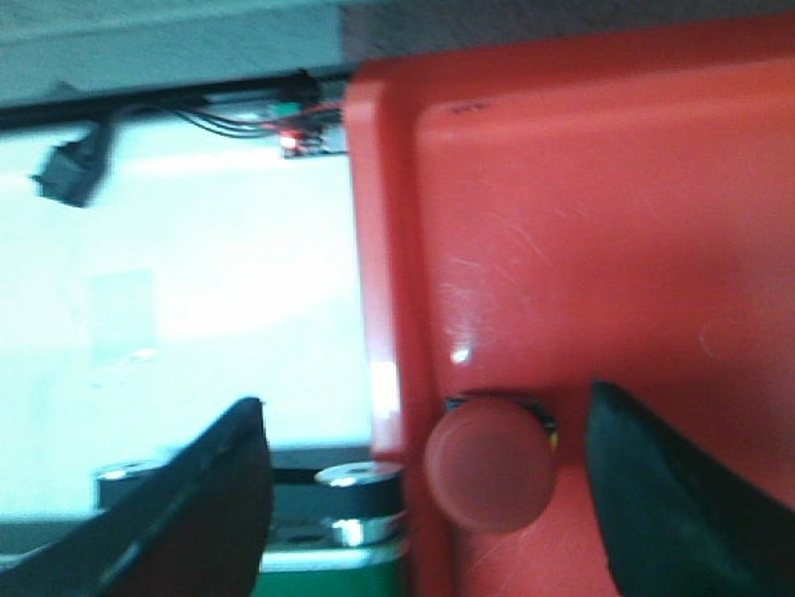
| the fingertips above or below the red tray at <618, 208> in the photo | below |
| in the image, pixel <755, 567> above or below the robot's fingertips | below |
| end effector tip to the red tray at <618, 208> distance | 175 millimetres |
